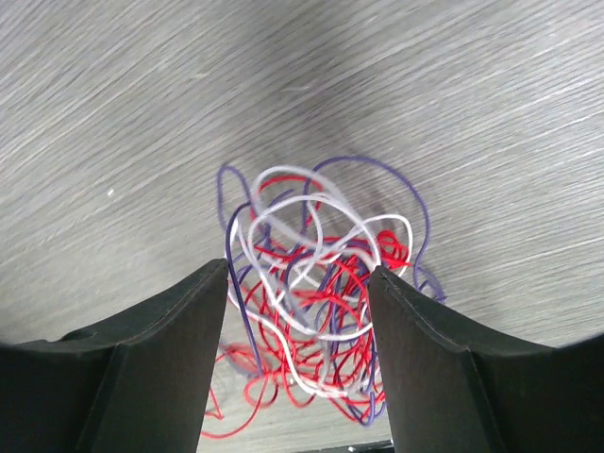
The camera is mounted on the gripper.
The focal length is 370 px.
Tell me the distance from the viewpoint to pixel [519, 327]. Answer: 231 mm
For pixel [315, 403] and pixel [179, 206], whose distance to the camera is larger? Answer: Pixel [315, 403]
Depth reading at pixel [508, 180]? Answer: 183 mm
Is pixel [126, 276] more than 200 mm from where the picture was taken? True or false? Answer: True
Let me know the depth of pixel [101, 40]. Answer: 175 mm
What's the 3D distance pixel [508, 180] to pixel [126, 276]? Answer: 244 mm
How much is the distance from pixel [101, 40] to pixel [315, 403]? Answer: 289 mm
